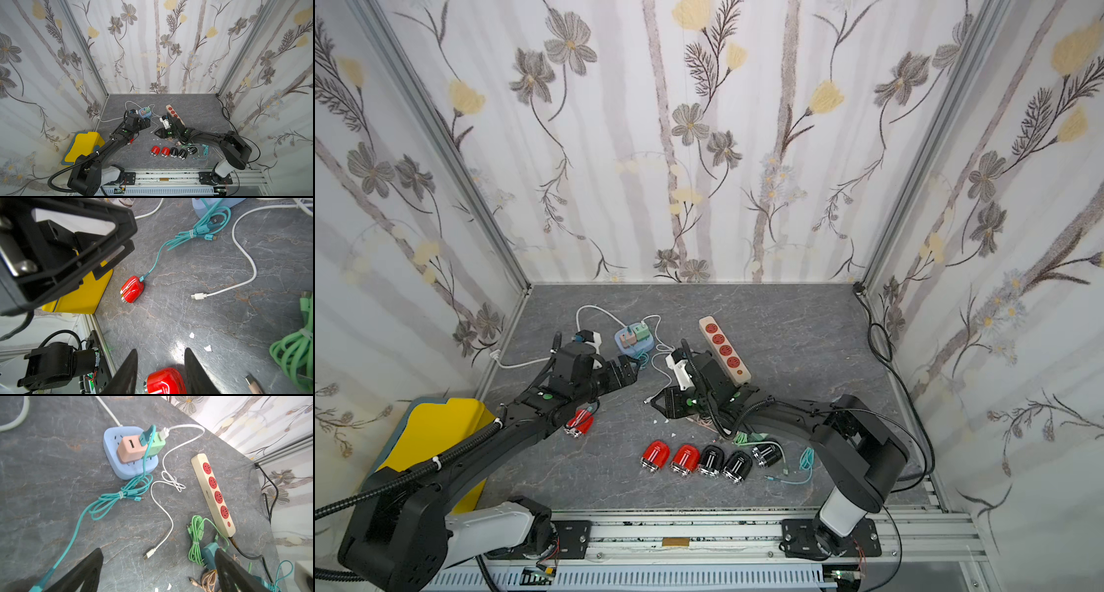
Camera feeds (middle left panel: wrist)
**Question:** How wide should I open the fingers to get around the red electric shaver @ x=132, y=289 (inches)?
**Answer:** 2.7 in

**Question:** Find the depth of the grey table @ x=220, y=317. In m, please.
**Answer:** 0.165 m

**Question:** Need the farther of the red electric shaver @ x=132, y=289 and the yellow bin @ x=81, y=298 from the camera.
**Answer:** The yellow bin

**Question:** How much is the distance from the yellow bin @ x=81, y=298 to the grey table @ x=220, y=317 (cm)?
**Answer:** 44.5 cm

